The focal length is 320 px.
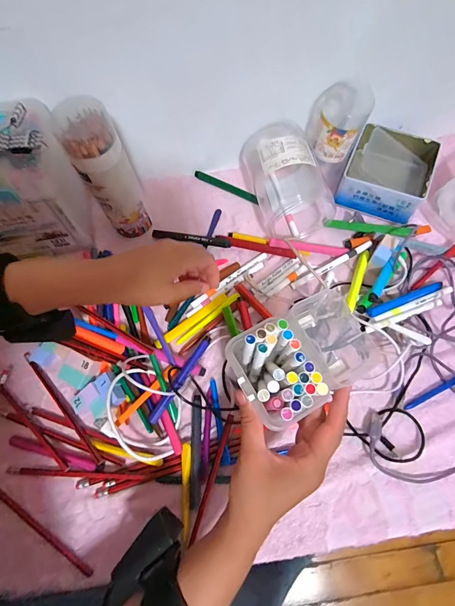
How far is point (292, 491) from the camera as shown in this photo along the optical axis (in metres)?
0.268

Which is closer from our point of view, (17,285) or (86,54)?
(17,285)

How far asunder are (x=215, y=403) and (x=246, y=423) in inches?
4.87

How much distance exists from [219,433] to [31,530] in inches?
9.83

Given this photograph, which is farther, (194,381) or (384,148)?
(384,148)

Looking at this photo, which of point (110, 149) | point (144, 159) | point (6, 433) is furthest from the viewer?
point (144, 159)

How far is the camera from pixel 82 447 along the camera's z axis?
1.317 feet

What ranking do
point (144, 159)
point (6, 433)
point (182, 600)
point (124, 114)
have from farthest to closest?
point (144, 159) > point (124, 114) > point (6, 433) > point (182, 600)

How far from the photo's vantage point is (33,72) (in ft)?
1.236

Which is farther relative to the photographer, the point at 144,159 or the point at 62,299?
the point at 144,159

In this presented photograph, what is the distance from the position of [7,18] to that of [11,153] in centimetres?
12.1

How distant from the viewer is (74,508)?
37.9 cm

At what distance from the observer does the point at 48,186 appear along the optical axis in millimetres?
364

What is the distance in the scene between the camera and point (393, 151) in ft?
1.614

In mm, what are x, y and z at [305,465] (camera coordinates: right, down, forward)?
(66, 137, 267)

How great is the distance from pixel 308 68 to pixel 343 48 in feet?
0.177

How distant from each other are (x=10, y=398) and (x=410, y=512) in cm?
51.9

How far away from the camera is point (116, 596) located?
0.290 m

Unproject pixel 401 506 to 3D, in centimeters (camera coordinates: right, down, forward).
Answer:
(20.5, 23.9, 37.1)

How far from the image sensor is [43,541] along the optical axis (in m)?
0.372

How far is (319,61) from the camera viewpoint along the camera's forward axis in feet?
1.571

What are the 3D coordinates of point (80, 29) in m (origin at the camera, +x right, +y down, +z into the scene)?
(-0.158, -0.293, 0.338)

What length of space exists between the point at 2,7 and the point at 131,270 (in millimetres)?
266
